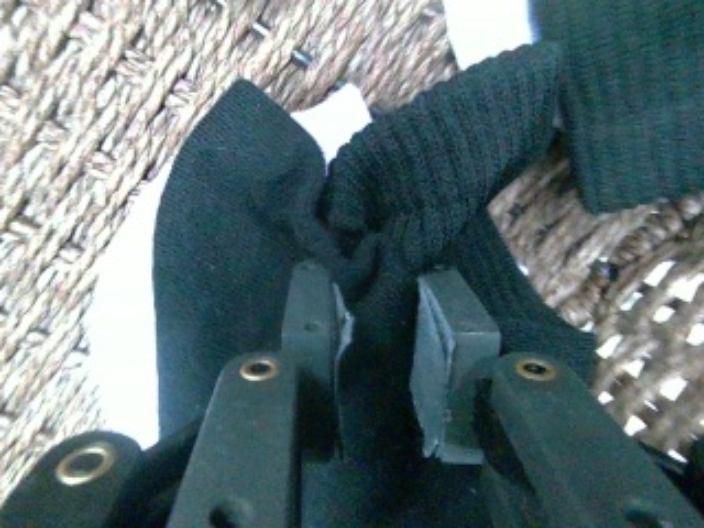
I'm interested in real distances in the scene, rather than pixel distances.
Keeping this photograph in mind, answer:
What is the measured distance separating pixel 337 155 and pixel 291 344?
0.123ft

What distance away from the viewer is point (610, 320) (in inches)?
5.08

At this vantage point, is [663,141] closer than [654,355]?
Yes

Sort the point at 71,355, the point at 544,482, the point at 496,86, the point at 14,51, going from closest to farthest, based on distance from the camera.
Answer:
the point at 544,482 < the point at 496,86 < the point at 14,51 < the point at 71,355

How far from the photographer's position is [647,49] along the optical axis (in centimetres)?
8.9

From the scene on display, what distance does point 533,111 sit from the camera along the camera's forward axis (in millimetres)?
82

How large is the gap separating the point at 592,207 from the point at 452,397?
0.053 m

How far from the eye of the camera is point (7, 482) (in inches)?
5.20

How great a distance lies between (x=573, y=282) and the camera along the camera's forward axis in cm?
13.5

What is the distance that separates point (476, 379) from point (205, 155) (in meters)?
0.064

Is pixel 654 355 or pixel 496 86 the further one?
pixel 654 355

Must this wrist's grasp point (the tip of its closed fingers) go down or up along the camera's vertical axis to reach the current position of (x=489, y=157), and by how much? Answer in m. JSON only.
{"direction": "up", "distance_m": 0.025}

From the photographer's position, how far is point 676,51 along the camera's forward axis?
87 mm

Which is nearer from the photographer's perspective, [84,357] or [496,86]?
[496,86]

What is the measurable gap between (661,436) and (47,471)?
0.112 meters

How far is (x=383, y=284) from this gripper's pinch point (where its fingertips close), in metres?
0.021

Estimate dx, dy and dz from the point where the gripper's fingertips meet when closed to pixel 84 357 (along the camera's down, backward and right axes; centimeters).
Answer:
(1.9, -1.2, -7.6)

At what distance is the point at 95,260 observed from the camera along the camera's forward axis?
11.8 centimetres

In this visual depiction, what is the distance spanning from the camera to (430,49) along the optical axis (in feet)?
0.375

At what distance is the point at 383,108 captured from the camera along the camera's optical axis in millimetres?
117

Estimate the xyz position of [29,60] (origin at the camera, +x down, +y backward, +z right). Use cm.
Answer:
(-4.6, -10.3, -7.3)

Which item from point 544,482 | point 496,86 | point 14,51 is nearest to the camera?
point 544,482

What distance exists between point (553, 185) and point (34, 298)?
138 mm

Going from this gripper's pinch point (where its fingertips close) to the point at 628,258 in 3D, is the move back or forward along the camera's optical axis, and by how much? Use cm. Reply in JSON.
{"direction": "forward", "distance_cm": 2.0}

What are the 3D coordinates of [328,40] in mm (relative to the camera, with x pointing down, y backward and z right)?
(-52, -111, -6)

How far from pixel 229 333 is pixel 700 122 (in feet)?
0.317

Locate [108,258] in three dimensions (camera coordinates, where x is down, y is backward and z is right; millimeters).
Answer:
(-1, -117, -62)
